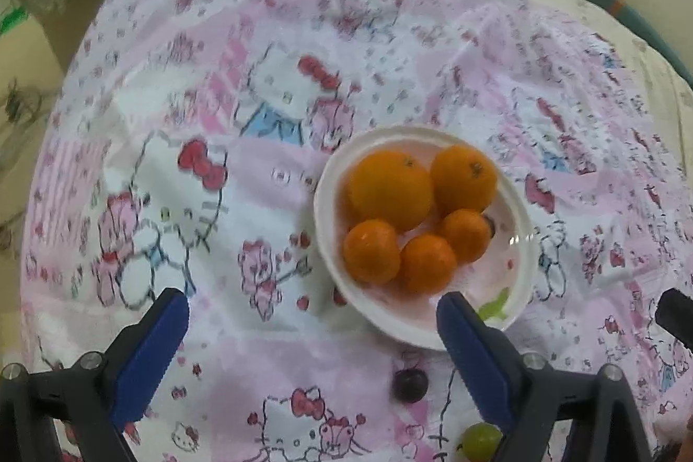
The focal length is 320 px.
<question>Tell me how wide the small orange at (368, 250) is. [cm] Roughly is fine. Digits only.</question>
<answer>4</answer>
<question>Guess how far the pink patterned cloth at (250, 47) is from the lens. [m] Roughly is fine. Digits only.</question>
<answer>0.31</answer>
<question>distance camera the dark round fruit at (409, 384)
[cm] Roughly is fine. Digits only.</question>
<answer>18</answer>
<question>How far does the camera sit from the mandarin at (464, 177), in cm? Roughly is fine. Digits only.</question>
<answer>23</answer>
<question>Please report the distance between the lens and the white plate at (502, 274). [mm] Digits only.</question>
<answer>235</answer>
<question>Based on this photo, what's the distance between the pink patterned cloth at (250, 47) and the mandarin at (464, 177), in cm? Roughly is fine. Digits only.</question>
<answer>25</answer>
